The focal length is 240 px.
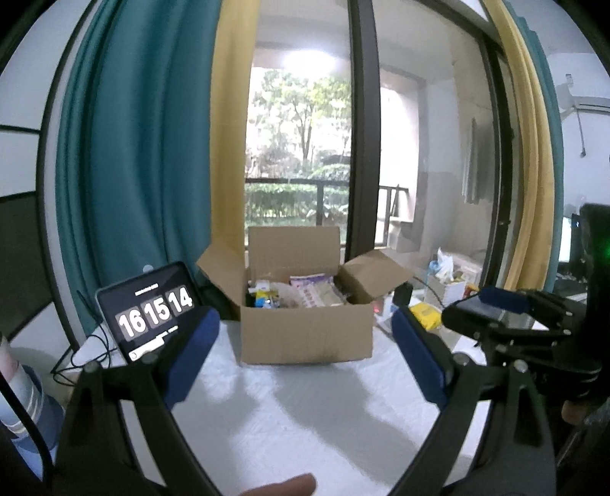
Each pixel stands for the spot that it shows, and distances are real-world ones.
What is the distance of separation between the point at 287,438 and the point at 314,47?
94.0 centimetres

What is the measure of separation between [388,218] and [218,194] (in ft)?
1.96

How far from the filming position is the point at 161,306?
0.47 metres

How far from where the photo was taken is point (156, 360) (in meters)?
0.07

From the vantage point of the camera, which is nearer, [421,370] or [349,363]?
[421,370]

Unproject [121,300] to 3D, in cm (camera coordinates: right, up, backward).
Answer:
(-39.9, -11.8, -38.6)

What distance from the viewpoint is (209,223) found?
21.28 inches

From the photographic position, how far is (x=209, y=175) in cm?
48.6

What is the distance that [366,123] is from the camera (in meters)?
0.56

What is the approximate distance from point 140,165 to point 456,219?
3.940ft

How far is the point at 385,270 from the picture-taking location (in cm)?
54.5

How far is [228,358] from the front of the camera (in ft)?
1.48

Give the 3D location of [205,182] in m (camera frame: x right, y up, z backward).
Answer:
(-0.221, 0.143, -0.483)

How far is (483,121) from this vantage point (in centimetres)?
76.6

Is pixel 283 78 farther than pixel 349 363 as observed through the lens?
Yes

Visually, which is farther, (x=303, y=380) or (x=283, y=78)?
(x=283, y=78)

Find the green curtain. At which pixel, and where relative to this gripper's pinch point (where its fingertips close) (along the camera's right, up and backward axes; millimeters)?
[126,160], offset (-397, 227, -257)

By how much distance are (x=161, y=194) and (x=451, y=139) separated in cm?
106.7
